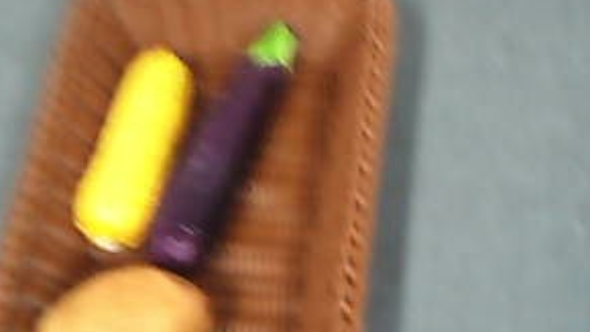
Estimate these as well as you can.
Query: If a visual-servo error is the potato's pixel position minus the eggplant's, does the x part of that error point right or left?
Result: left
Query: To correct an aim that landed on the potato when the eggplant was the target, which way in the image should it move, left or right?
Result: right
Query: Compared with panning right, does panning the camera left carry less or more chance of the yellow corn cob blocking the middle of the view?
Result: more
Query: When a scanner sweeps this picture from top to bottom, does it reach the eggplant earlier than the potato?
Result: yes
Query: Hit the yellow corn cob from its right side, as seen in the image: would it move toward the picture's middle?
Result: no
